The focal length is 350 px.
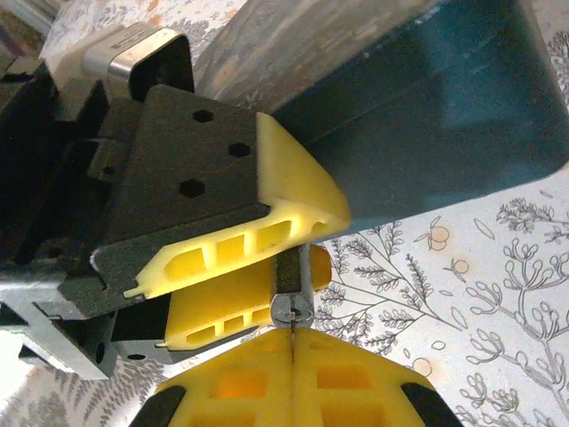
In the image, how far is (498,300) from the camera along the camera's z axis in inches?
6.58

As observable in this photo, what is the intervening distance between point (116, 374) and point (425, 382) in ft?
0.930

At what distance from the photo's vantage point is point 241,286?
0.118 m

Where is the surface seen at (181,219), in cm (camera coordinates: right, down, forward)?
(-2.2, 0.1, 7.3)

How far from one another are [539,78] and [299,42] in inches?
2.50

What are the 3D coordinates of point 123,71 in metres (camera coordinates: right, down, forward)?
(-0.059, -0.051, 0.123)

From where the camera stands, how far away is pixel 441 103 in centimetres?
8.6

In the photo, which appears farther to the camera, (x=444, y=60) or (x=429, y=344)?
(x=429, y=344)

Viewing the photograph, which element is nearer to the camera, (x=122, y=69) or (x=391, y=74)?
(x=391, y=74)

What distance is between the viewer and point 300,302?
0.099m

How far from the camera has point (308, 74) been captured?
0.090m

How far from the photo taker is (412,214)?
0.132 metres

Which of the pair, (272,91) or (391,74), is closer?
(391,74)

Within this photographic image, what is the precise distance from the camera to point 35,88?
0.275 feet

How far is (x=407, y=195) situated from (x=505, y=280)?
0.293 ft

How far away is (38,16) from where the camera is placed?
652 millimetres

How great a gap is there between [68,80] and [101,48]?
3.6 centimetres
